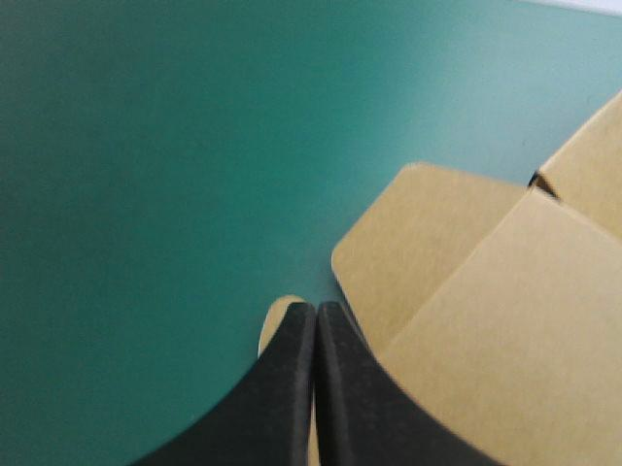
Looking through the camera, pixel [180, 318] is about 18 inches away.
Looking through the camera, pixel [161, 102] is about 22 inches away.
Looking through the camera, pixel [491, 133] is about 20 inches away.
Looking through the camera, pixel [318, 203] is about 19 inches away.
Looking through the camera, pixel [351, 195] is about 19 inches away.
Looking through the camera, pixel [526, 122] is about 20 inches away.
